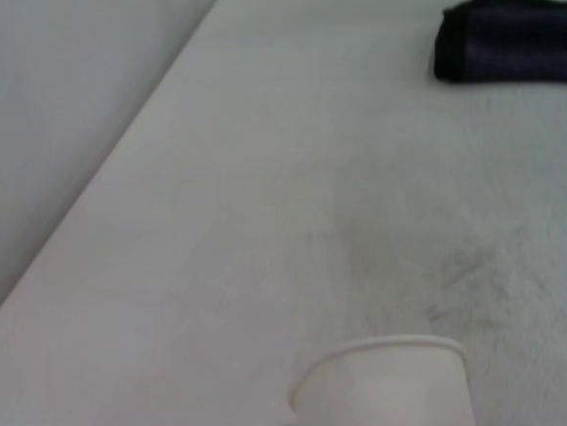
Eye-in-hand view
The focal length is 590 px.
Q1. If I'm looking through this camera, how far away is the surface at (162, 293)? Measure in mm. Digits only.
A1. 351

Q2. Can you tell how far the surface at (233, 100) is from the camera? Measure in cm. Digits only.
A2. 47.0

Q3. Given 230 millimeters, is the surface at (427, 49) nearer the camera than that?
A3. No

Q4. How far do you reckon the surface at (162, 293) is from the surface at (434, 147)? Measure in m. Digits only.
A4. 0.196

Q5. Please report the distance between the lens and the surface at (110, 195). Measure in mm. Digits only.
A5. 425

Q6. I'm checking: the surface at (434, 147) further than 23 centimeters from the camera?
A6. Yes

